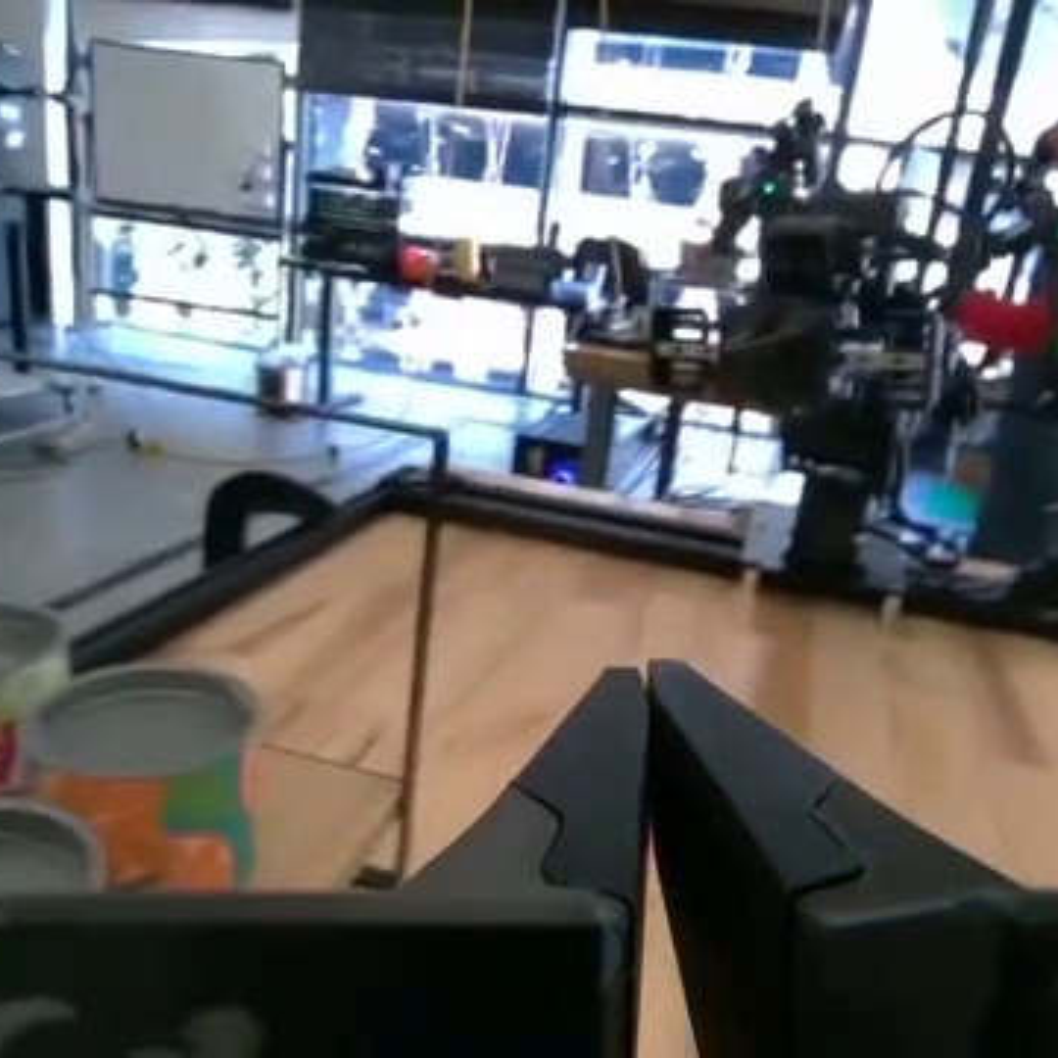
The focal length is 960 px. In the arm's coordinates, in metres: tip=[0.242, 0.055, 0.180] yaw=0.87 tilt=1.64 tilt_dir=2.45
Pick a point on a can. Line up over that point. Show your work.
Can: pixel (142, 736)
Going straight down, the gripper lands: below the picture
Gap right in the picture ≈ -0.114 m
Gap up in the picture ≈ 0.145 m
Picture right, in the arm's axes = (cos(yaw), sin(yaw)) = (cos(0.87), sin(0.87)) = (0.645, 0.764)
Picture up, in the arm's axes = (-sin(yaw), cos(yaw)) = (-0.764, 0.645)
Move = gap right × picture right + gap up × picture up = -0.114 × (0.645, 0.764) + 0.145 × (-0.764, 0.645) = (-0.184, 0.006) m
Goal = tip + move = (0.242, 0.055) + (-0.184, 0.006) = (0.058, 0.061) m
Distance to move = √((-0.184)² + 0.006²) = 0.184 m
Lined up already (within 0.02 m)? 0.184 ≥ 0.02, so no
